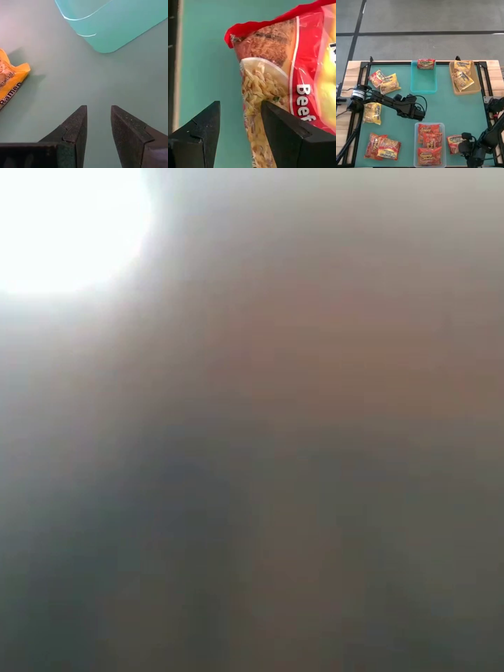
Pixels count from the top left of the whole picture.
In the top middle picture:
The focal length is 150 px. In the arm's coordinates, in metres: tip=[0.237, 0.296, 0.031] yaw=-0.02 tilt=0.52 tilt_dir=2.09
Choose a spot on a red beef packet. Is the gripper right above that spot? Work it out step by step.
Red beef packet: at (316, 70)
Where the gripper would land: (245, 110)
Error right in the image ≈ 0.047 m
Error up in the image ≈ 0.027 m
Image right, in the arm's axes = (cos(yaw), sin(yaw)) = (cos(-0.02), sin(-0.02)) = (1.000, -0.020)
Image up, in the arm's axes = (-sin(yaw), cos(yaw)) = (0.020, 1.000)
Move = error right × image right + error up × image up = 0.047 × (1.000, -0.020) + 0.027 × (0.020, 1.000) = (0.048, 0.026) m
New position = tip + move = (0.237, 0.296) + (0.048, 0.026) = (0.285, 0.322) m
Length of the move = √(0.048² + 0.026²) = 0.055 m
Lined up (within 0.02 m)? 0.055 ≥ 0.02, so no
